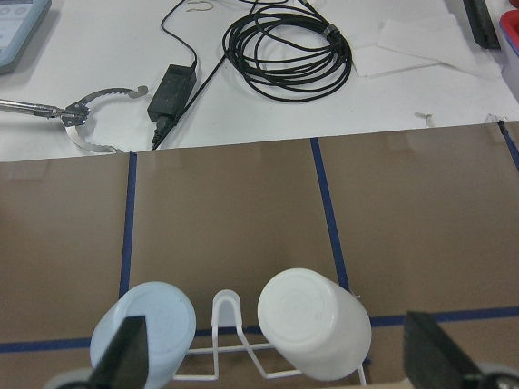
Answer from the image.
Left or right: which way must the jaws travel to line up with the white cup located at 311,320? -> right
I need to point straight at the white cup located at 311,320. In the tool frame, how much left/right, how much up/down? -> right by 34 mm, down by 55 mm
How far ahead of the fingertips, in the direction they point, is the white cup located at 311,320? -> 117 mm
